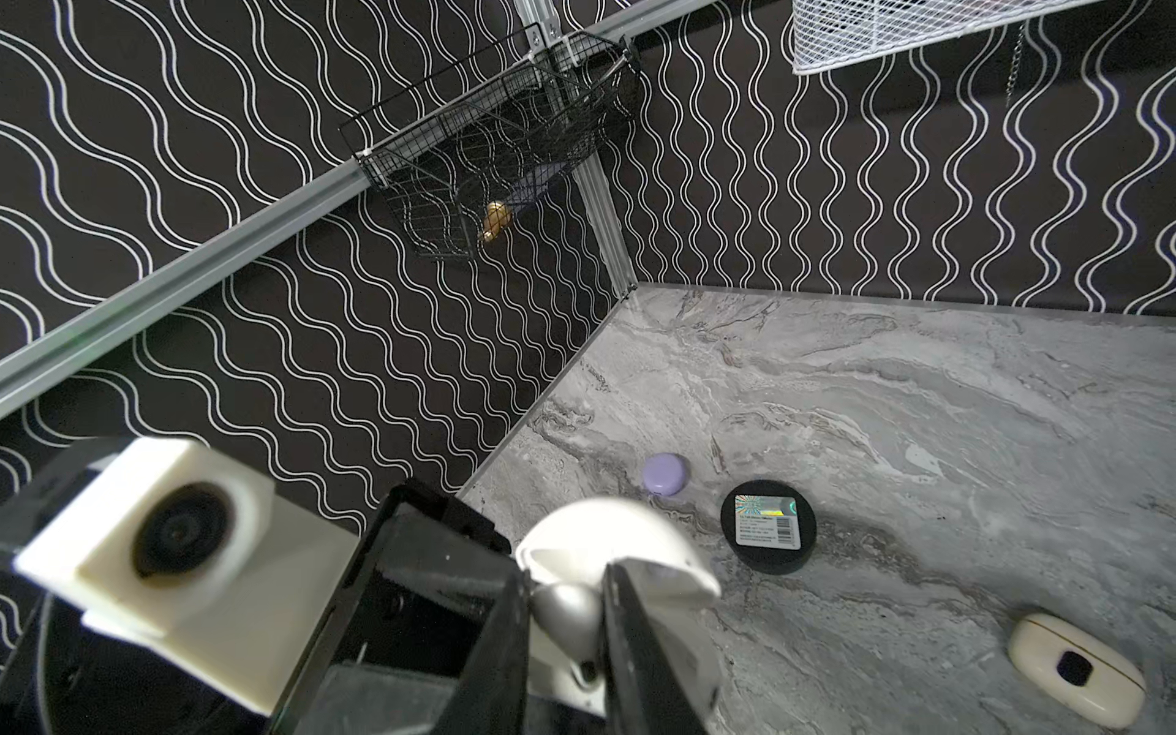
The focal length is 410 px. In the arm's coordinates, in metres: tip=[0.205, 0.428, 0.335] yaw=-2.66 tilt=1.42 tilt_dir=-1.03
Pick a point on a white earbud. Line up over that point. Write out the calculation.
White earbud: pixel (566, 615)
Where the gripper would land: below the image
Offset right in the image ≈ 0.001 m
Offset up in the image ≈ -0.007 m, ignoring height (the point only appears above the landing spot because of the viewpoint)
Image right, in the arm's axes = (cos(yaw), sin(yaw)) = (cos(-2.66), sin(-2.66)) = (-0.886, -0.463)
Image up, in the arm's axes = (-sin(yaw), cos(yaw)) = (0.463, -0.886)
Move = offset right × image right + offset up × image up = 0.001 × (-0.886, -0.463) + (-0.007) × (0.463, -0.886) = (-0.004, 0.006) m
New position = tip + move = (0.205, 0.428) + (-0.004, 0.006) = (0.201, 0.434) m
Length of the move = √((-0.004)² + 0.006²) = 0.007 m
Lined up to begin with (within 0.02 m)? 0.007 < 0.02, so yes
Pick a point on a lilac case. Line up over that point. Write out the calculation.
Lilac case: pixel (666, 474)
Where the gripper would land: below the image
Offset right in the image ≈ -0.004 m
Offset up in the image ≈ 0.266 m
Image right, in the arm's axes = (cos(yaw), sin(yaw)) = (cos(-2.66), sin(-2.66)) = (-0.886, -0.463)
Image up, in the arm's axes = (-sin(yaw), cos(yaw)) = (0.463, -0.886)
Move = offset right × image right + offset up × image up = -0.004 × (-0.886, -0.463) + 0.266 × (0.463, -0.886) = (0.127, -0.234) m
New position = tip + move = (0.205, 0.428) + (0.127, -0.234) = (0.332, 0.194) m
Length of the move = √(0.127² + (-0.234)²) = 0.266 m
Lined up to begin with (within 0.02 m)? 0.266 ≥ 0.02, so no
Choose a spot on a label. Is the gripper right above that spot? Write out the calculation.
Label: pixel (768, 535)
Where the gripper would land: below the image
Offset right in the image ≈ 0.077 m
Offset up in the image ≈ 0.174 m
Image right, in the arm's axes = (cos(yaw), sin(yaw)) = (cos(-2.66), sin(-2.66)) = (-0.886, -0.463)
Image up, in the arm's axes = (-sin(yaw), cos(yaw)) = (0.463, -0.886)
Move = offset right × image right + offset up × image up = 0.077 × (-0.886, -0.463) + 0.174 × (0.463, -0.886) = (0.012, -0.190) m
New position = tip + move = (0.205, 0.428) + (0.012, -0.190) = (0.217, 0.238) m
Length of the move = √(0.012² + (-0.190)²) = 0.190 m
Lined up (within 0.02 m)? 0.190 ≥ 0.02, so no
